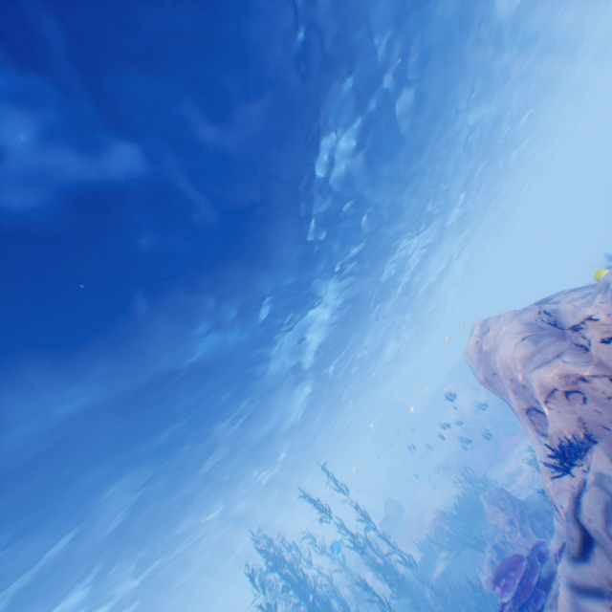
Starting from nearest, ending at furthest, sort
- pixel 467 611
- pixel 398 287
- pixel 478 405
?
1. pixel 467 611
2. pixel 478 405
3. pixel 398 287

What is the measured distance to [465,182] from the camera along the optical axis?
2392 centimetres

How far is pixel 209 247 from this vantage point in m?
9.41

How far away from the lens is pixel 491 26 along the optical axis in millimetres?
14586

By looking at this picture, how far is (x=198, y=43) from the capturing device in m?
6.44

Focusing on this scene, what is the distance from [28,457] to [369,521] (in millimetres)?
13637

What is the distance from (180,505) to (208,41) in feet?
67.7

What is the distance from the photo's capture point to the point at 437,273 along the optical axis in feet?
110

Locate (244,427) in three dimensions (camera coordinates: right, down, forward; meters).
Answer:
(-3.64, 7.20, 18.06)

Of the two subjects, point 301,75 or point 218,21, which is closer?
point 218,21

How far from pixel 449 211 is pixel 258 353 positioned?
20.1 meters

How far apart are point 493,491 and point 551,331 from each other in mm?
9658

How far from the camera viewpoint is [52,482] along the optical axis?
9742 millimetres

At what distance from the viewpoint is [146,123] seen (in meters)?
6.52

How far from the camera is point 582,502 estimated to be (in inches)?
127

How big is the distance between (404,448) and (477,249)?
3068 cm

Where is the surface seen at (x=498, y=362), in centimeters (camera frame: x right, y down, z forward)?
(462, 137, 734)

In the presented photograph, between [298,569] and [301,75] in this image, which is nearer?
[301,75]

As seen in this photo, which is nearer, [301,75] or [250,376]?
[301,75]

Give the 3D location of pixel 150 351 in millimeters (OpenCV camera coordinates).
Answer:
(-5007, 1464, 9859)

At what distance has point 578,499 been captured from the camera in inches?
130

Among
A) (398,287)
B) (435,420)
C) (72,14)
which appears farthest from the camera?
(435,420)

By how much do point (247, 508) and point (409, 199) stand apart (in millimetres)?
28458
